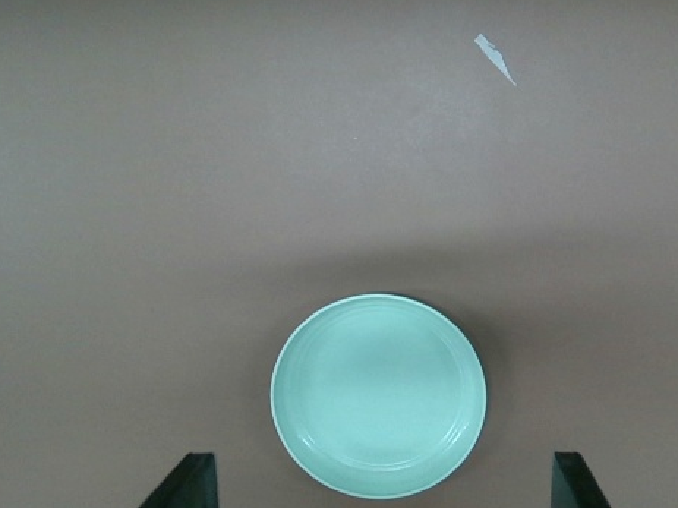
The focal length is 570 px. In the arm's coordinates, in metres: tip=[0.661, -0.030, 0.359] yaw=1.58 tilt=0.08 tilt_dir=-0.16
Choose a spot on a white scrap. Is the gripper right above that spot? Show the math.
White scrap: pixel (483, 43)
Spot straight below the gripper: (415, 253)
Offset right in the image ≈ 0.065 m
Offset up in the image ≈ 0.187 m
Image right, in the arm's axes = (cos(yaw), sin(yaw)) = (cos(1.58), sin(1.58)) = (-0.009, 1.000)
Image up, in the arm's axes = (-sin(yaw), cos(yaw)) = (-1.000, -0.009)
Move = offset right * image right + offset up * image up = 0.065 * (-0.009, 1.000) + 0.187 * (-1.000, -0.009) = (-0.188, 0.063) m
Goal = tip + move = (0.661, -0.030) + (-0.188, 0.063) = (0.473, 0.033) m
Distance to move = sqrt((-0.188)^2 + 0.063^2) = 0.198 m
Lined up (within 0.02 m)? 0.198 >= 0.02, so no
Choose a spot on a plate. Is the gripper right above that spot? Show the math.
Plate: pixel (377, 382)
Spot straight below the gripper: (415, 253)
Offset right in the image ≈ -0.040 m
Offset up in the image ≈ -0.123 m
Image right, in the arm's axes = (cos(yaw), sin(yaw)) = (cos(1.58), sin(1.58)) = (-0.009, 1.000)
Image up, in the arm's axes = (-sin(yaw), cos(yaw)) = (-1.000, -0.009)
Move = offset right * image right + offset up * image up = -0.040 * (-0.009, 1.000) + (-0.123) * (-1.000, -0.009) = (0.123, -0.039) m
Goal = tip + move = (0.661, -0.030) + (0.123, -0.039) = (0.784, -0.069) m
Distance to move = sqrt(0.123^2 + (-0.039)^2) = 0.129 m
Lined up (within 0.02 m)? 0.129 >= 0.02, so no
